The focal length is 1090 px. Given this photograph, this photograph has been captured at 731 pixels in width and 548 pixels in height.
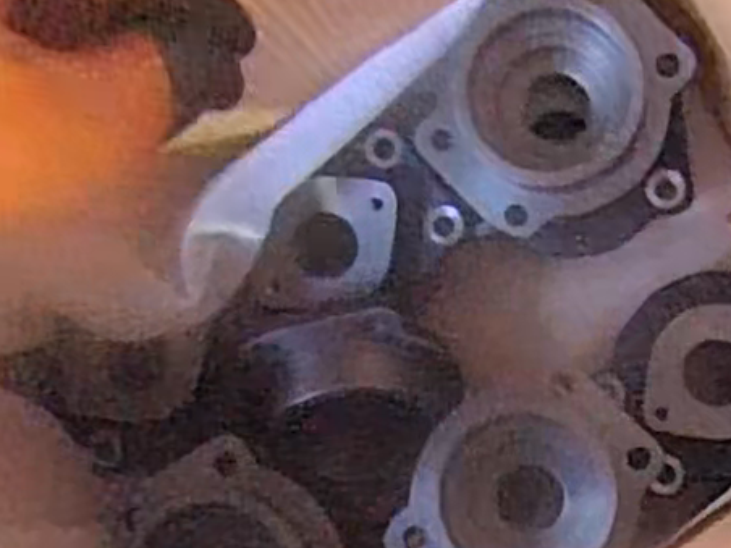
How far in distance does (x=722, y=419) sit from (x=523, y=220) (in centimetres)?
13.4

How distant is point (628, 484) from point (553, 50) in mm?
204

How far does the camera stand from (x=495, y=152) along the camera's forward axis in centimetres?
51.3

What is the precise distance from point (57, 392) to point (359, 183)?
0.18 m

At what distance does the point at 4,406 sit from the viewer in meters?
0.55

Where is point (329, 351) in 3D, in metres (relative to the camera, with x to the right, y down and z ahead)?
(-0.014, 0.037, 0.525)

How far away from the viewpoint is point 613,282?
550mm

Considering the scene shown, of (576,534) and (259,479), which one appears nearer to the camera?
(576,534)

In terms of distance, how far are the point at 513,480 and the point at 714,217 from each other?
0.571ft

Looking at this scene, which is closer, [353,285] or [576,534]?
[576,534]

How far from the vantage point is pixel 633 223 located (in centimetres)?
54.0

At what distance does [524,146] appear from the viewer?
0.52m

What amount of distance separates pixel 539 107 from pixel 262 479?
0.22m

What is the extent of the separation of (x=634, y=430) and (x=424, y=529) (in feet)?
0.35

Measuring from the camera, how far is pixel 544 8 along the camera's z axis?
507 mm

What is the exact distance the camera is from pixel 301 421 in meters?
0.53

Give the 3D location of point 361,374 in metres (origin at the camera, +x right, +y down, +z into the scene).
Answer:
(0.001, 0.048, 0.523)

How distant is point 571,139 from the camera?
1.705ft

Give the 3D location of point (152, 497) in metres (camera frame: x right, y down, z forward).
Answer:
(-0.093, 0.105, 0.532)

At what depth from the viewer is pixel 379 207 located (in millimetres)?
549
